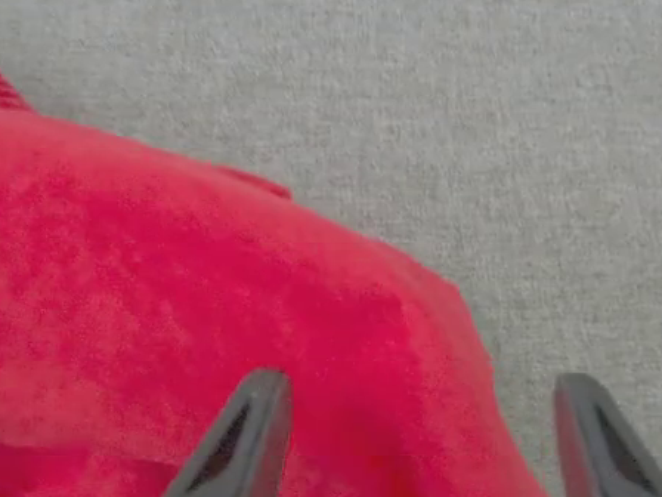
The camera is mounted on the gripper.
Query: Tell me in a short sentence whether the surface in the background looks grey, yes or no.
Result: Yes, the background surface looks grey.
Query: Need the closer of the garment at 70,258 and the surface at 231,105 to the camera.
Result: The garment at 70,258
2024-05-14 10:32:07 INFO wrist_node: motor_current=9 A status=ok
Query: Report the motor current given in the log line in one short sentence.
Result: The motor current is 9 A.
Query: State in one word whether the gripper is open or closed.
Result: Open
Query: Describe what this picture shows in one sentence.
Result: A soft red piece of fabric lies on a grey textured surface, with two gripper fingers visible at the bottom edge.
